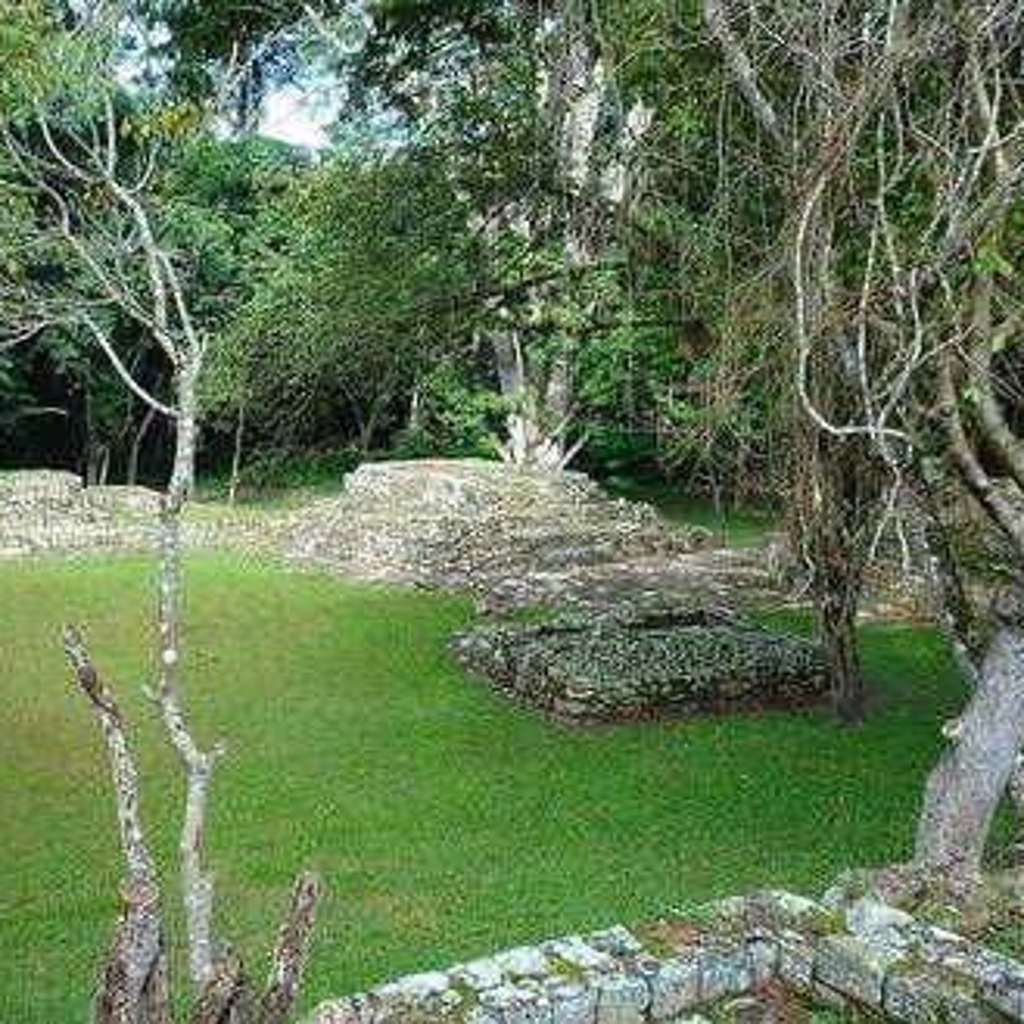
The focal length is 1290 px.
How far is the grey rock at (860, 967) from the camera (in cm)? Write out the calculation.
Endpoints: (814, 958), (887, 980)
Actual size: about 22.3 cm
Size in pixels = sqrt((887 - 814)^2 + (980 - 958)^2) = 76 px
Depth = focal length * actual size / size in pixels = 1290 * 22.3 / 76 = 378.5 cm
